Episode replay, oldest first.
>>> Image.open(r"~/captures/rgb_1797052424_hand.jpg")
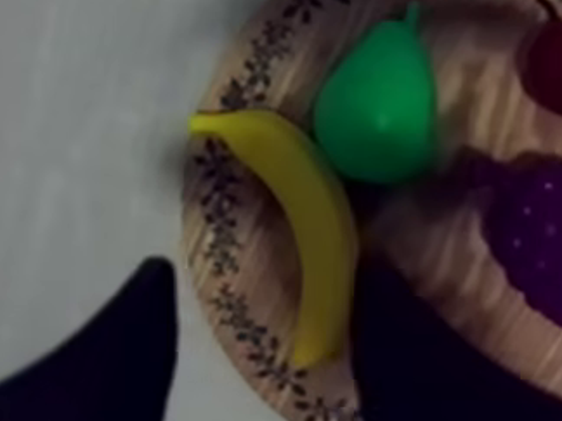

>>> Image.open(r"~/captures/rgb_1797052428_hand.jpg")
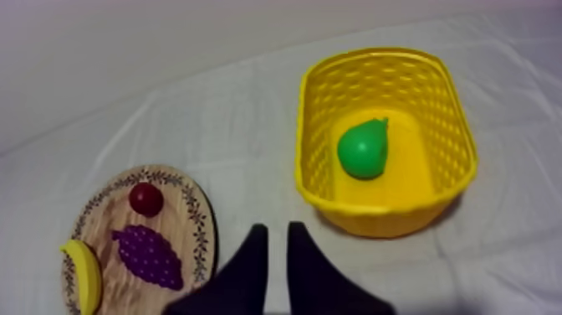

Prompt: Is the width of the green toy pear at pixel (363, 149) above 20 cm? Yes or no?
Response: no

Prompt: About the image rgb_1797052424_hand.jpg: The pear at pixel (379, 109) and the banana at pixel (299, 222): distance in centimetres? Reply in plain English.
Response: The distance of the pear at pixel (379, 109) from the banana at pixel (299, 222) is about 7.1 cm.

